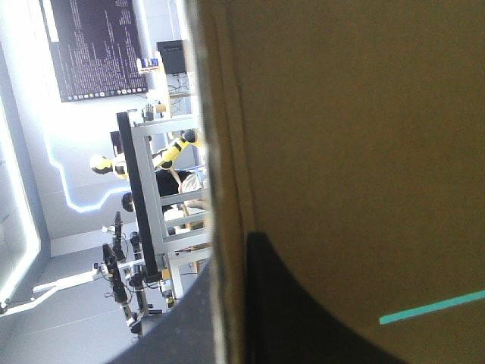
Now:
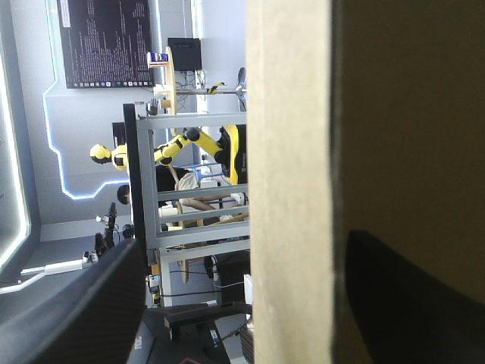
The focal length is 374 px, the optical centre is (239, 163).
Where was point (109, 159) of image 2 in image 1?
[110, 169]
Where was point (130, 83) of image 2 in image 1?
[124, 91]
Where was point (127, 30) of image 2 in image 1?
[116, 39]
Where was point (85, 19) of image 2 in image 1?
[72, 32]
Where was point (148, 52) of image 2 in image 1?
[138, 59]
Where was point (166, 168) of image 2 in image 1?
[167, 172]
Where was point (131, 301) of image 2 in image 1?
on the gripper
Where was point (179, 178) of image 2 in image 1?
[181, 181]
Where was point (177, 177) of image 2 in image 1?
[180, 180]
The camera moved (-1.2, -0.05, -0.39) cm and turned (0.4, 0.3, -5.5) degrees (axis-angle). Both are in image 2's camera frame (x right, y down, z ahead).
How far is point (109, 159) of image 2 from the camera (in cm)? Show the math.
Same point in image 1: (110, 169)
Lens distortion: small
Without the rotation = (110, 169) rotated by (-0.4, -0.3, 5.5) degrees = (108, 159)
Shift in x = 108 − 109 = -1 px, too small to triangulate
Depth ≈ 466.6 cm
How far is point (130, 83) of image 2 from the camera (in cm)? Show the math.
Same point in image 1: (124, 91)
Lens distortion: small
Without the rotation = (124, 91) rotated by (-0.4, -0.3, 5.5) degrees = (129, 83)
Shift in x = 129 − 130 = -1 px, too small to triangulate
Depth ≈ 530.7 cm
